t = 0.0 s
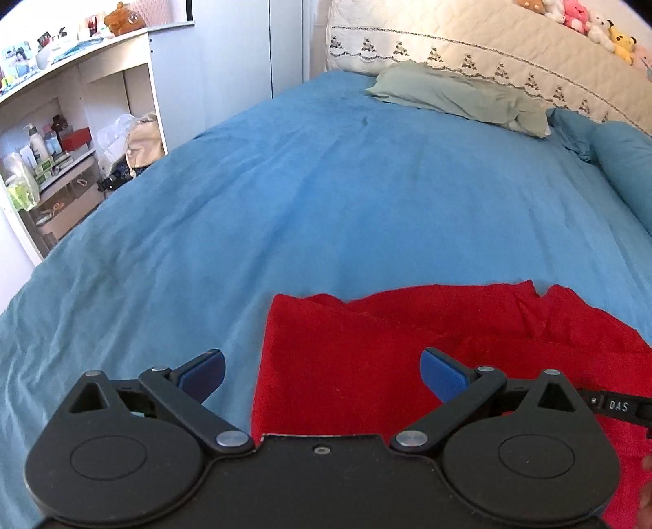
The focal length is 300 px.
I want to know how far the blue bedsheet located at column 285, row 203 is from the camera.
406mm
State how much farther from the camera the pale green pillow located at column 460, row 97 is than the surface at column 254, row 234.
465mm
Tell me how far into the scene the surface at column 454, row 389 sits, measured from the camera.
103mm
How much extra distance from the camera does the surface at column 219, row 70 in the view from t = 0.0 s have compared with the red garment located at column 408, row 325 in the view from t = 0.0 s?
510mm
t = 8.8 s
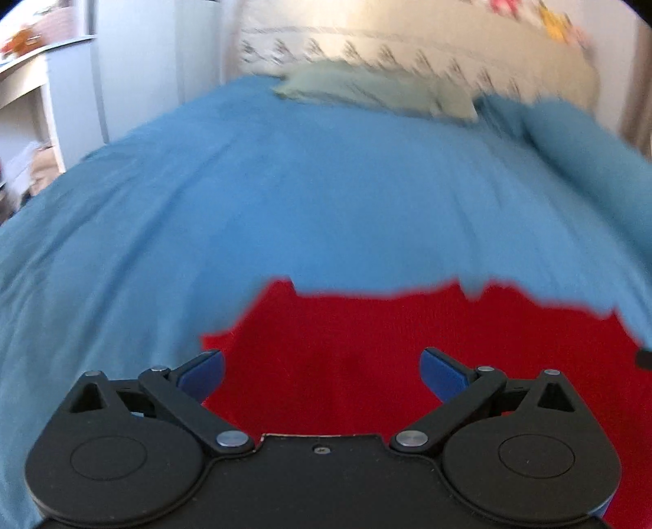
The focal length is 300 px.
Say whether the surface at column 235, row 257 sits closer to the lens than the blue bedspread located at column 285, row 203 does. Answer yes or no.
yes
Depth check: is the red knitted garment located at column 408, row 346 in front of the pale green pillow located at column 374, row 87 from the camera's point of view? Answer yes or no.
yes
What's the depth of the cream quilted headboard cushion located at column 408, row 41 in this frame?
963mm
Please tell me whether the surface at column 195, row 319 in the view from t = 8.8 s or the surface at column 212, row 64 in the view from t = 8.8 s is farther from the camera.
the surface at column 212, row 64 in the view from t = 8.8 s
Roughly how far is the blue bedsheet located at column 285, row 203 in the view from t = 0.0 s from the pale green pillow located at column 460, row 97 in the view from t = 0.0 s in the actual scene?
859mm
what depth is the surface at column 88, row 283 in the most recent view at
230mm
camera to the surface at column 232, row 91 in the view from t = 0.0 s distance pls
877mm
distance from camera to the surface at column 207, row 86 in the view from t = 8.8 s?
1164mm
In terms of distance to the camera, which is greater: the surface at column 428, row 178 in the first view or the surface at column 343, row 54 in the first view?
the surface at column 343, row 54 in the first view
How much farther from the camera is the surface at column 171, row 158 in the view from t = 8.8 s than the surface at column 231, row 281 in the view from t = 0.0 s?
128mm
